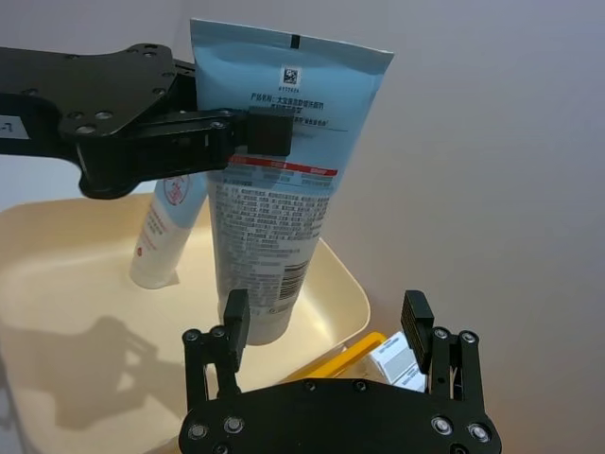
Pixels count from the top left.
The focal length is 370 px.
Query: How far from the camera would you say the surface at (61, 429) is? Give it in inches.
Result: 11.8
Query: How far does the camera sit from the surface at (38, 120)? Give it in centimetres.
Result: 12.7
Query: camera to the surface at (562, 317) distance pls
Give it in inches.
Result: 12.6
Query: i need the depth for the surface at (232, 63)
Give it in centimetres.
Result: 13.7
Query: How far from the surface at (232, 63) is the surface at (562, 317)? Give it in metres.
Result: 0.340
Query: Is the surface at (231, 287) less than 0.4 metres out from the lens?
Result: Yep.
